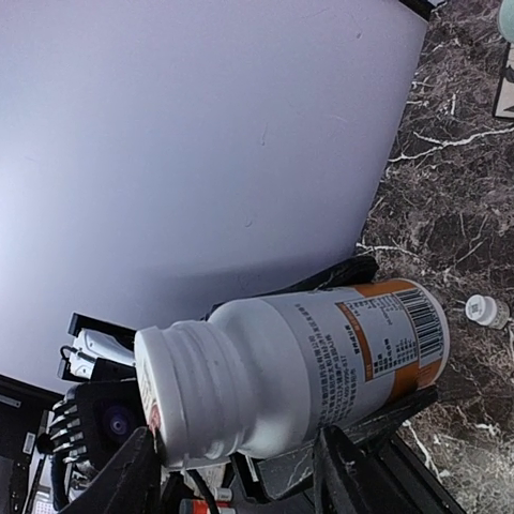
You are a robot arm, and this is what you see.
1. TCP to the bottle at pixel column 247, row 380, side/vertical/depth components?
Right: 0.3 centimeters, up: 1.6 centimeters, forward: 1.0 centimeters
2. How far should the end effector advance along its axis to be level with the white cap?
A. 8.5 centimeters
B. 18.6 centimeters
B.
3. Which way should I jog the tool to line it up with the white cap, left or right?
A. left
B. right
B.
